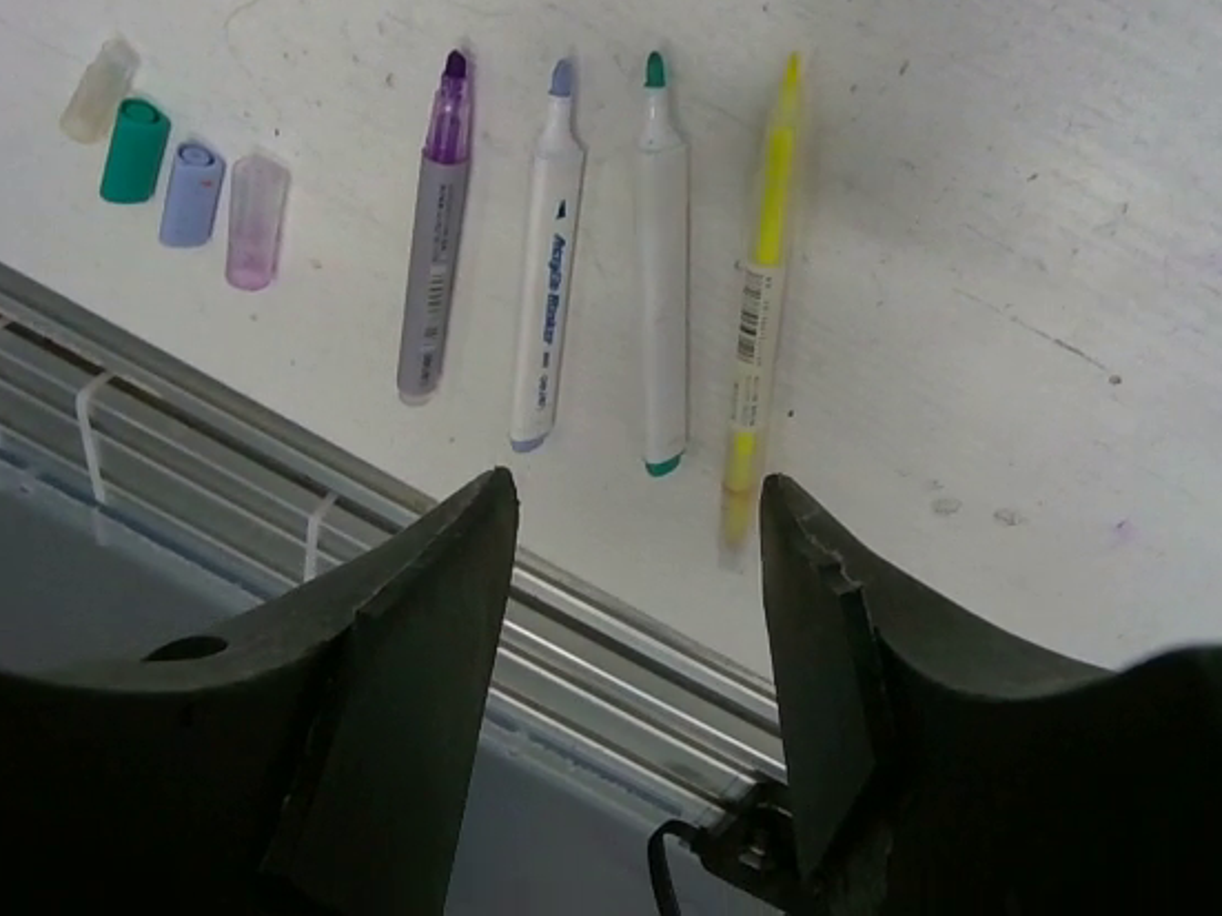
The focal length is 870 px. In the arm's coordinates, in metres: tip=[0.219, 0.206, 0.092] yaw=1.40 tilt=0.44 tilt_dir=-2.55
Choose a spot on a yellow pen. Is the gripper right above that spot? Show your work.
Yellow pen: pixel (764, 267)
Where the gripper would land: (741, 312)
Offset right in the image ≈ 0.004 m
Offset up in the image ≈ 0.012 m
Image right, in the arm's axes = (cos(yaw), sin(yaw)) = (cos(1.40), sin(1.40)) = (0.170, 0.985)
Image up, in the arm's axes = (-sin(yaw), cos(yaw)) = (-0.985, 0.170)
Move = offset right × image right + offset up × image up = 0.004 × (0.170, 0.985) + 0.012 × (-0.985, 0.170) = (-0.011, 0.006) m
Target = tip + move = (0.219, 0.206) + (-0.011, 0.006) = (0.208, 0.212) m
Distance to move = √((-0.011)² + 0.006²) = 0.013 m
Lined up (within 0.02 m)? 0.013 < 0.02, so yes
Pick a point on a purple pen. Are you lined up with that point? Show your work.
Purple pen: pixel (442, 182)
Where the gripper would land: (741, 312)
Offset right in the image ≈ -0.075 m
Offset up in the image ≈ 0.024 m
Image right, in the arm's axes = (cos(yaw), sin(yaw)) = (cos(1.40), sin(1.40)) = (0.170, 0.985)
Image up, in the arm's axes = (-sin(yaw), cos(yaw)) = (-0.985, 0.170)
Move = offset right × image right + offset up × image up = -0.075 × (0.170, 0.985) + 0.024 × (-0.985, 0.170) = (-0.036, -0.070) m
Target = tip + move = (0.219, 0.206) + (-0.036, -0.070) = (0.183, 0.136) m
Distance to move = √((-0.036)² + (-0.070)²) = 0.079 m
Lined up (within 0.02 m)? 0.079 ≥ 0.02, so no
